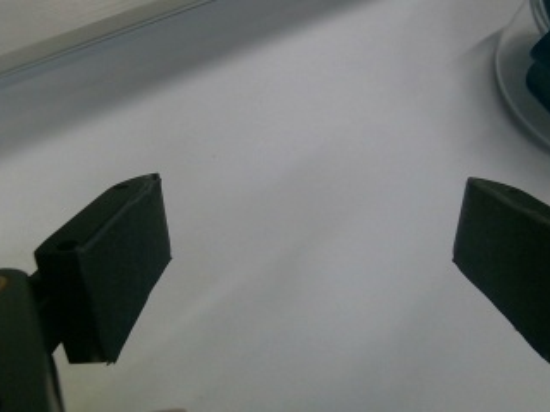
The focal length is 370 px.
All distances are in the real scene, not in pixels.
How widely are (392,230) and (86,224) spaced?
157mm

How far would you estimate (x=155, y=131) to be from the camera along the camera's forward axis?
0.201 metres

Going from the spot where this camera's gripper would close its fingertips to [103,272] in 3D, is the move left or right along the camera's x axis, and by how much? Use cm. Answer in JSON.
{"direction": "left", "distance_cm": 4.2}

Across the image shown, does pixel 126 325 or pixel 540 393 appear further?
pixel 540 393

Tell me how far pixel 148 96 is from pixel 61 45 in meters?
0.053

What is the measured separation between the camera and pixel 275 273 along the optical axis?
0.180 metres

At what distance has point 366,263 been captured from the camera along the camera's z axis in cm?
18.8

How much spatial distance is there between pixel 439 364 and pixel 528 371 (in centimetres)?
4.7

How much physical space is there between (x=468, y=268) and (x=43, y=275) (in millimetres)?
101

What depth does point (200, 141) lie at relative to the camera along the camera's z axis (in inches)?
7.94

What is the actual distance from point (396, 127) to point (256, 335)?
145 millimetres

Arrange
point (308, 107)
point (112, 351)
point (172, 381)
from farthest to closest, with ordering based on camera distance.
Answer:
point (308, 107) > point (172, 381) > point (112, 351)

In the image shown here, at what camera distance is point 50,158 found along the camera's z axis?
18.6 cm

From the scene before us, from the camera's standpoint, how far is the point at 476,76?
250 millimetres

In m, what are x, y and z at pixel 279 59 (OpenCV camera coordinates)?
(0.003, -0.091, 0.232)

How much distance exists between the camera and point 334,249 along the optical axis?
188 millimetres

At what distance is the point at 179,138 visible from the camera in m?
0.201

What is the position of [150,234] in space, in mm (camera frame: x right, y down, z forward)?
(-31, 7, 95)

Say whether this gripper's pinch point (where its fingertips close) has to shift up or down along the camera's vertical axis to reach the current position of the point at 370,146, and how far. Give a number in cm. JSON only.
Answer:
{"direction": "up", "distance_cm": 3.0}

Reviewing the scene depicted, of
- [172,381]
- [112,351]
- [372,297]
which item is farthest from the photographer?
[372,297]

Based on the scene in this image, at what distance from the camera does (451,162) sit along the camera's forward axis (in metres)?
0.219

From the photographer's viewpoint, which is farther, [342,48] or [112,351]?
[342,48]

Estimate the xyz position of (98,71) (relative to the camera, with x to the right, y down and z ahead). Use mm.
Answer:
(-98, -75, 210)

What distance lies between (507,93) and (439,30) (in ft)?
0.218

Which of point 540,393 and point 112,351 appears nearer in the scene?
point 112,351

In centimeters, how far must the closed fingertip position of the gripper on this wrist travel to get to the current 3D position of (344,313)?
9.2

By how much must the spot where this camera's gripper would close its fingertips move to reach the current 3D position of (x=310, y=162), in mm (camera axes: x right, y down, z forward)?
(11, -20, 99)
